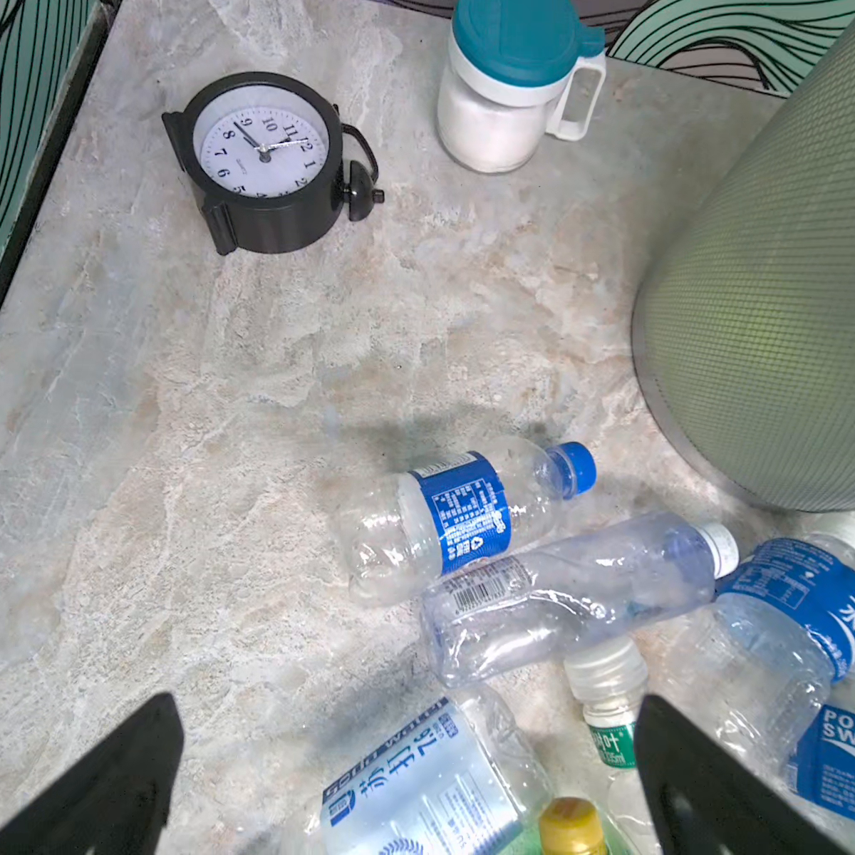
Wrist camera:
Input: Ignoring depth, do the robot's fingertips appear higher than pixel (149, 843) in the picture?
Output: Yes.
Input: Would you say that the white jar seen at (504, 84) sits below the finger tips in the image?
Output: No.
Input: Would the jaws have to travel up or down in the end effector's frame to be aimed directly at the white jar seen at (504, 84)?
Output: Up.
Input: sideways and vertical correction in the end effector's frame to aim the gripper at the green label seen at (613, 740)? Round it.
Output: Right 4 inches; down 6 inches.
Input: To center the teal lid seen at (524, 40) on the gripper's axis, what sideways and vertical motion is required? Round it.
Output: Right 3 inches; up 6 inches.
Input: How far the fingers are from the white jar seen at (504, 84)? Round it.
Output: 13 inches.
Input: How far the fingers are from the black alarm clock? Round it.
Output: 14 inches.
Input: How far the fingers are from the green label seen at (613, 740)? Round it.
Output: 8 inches.
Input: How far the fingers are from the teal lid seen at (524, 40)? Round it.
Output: 14 inches.
